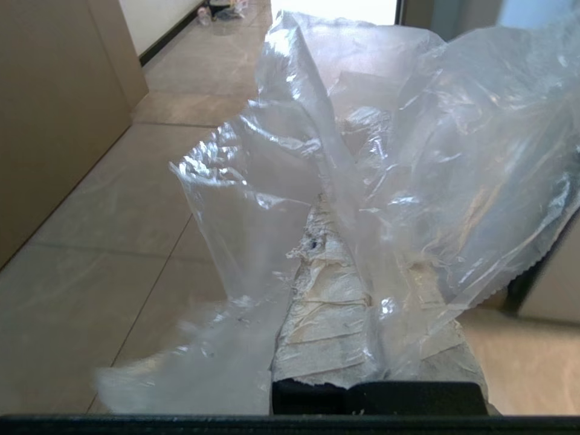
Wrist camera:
<question>What's the camera's distance to the spot at pixel (193, 116)? (in m) Reply in plain English.</question>
<answer>Seen from the camera, the spot at pixel (193, 116) lies at a depth of 1.505 metres.</answer>
<question>Is the separation between the spot at pixel (26, 193) and the camera under 0.8 metres?</question>
<answer>nope</answer>
<question>camera to the spot at pixel (106, 244) distance pls
(in m) Reply in plain English.</question>
<answer>Relative to the camera, the spot at pixel (106, 244) sits at a depth of 1.053 metres.</answer>
<question>Work out whether the spot at pixel (80, 396) or the spot at pixel (154, 246) is the more distant one. Reply in plain English.</question>
<answer>Looking at the spot at pixel (80, 396) and the spot at pixel (154, 246), the one further back is the spot at pixel (154, 246).</answer>
<question>Using depth, how far is the spot at pixel (80, 396) from the spot at pixel (26, 193)? (in m) Reply in plain English.</question>
<answer>The spot at pixel (80, 396) and the spot at pixel (26, 193) are 0.567 metres apart.</answer>
<question>Tell me how far it is between the spot at pixel (154, 246) and the spot at pixel (193, 116). (in m) Reply in plain English.</question>
<answer>distance from the spot at pixel (154, 246) to the spot at pixel (193, 116) is roughly 0.653 metres</answer>
